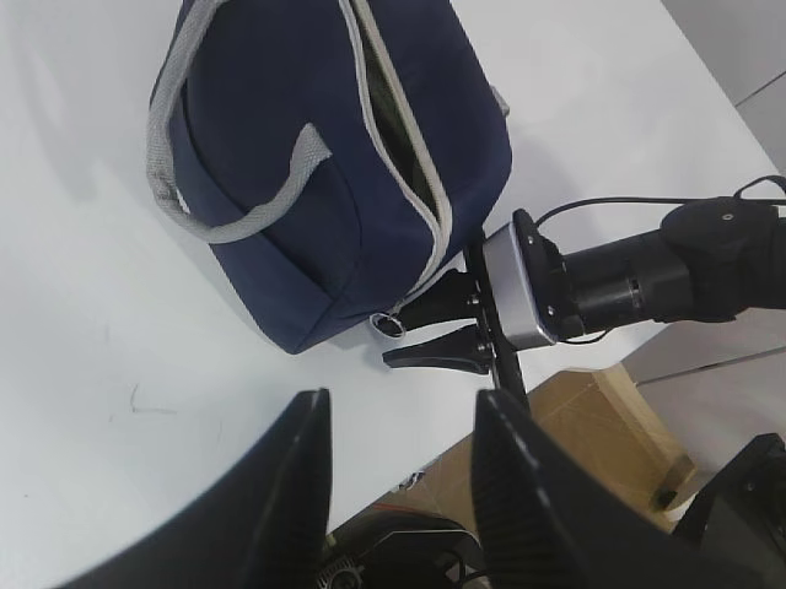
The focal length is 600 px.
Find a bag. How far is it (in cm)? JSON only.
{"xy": [328, 134], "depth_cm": 29.1}
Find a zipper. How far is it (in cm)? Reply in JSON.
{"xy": [432, 205], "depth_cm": 33.3}
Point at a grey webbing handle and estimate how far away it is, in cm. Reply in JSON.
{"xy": [310, 152], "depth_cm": 29.2}
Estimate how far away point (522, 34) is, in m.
0.69
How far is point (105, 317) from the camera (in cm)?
43.3
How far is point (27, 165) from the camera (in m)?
0.45
